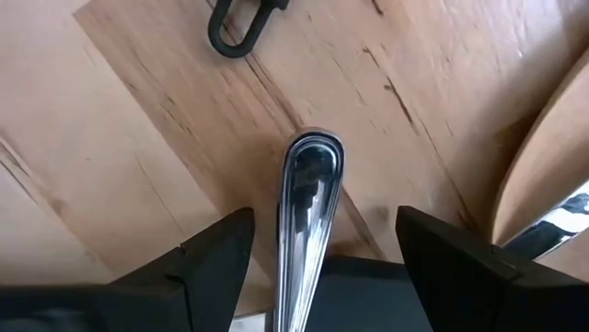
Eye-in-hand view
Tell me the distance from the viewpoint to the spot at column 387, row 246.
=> About 12.2cm.
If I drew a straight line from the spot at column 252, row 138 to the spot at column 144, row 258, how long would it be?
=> About 6.6cm.
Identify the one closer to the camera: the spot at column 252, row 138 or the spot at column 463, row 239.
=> The spot at column 463, row 239.
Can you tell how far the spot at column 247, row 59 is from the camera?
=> About 10.0cm.
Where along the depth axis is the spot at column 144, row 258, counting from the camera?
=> About 11.8cm.
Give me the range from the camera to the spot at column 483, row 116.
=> About 10.9cm.
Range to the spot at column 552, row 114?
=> About 10.2cm.
